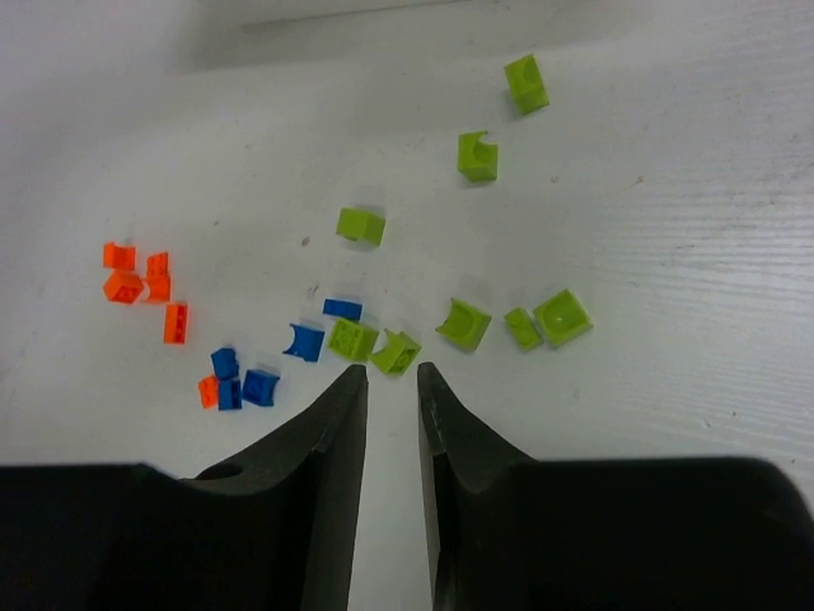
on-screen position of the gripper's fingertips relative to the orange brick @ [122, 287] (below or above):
below
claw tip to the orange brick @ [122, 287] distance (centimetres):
24.0
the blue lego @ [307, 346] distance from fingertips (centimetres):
11.0
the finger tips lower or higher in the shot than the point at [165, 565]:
higher
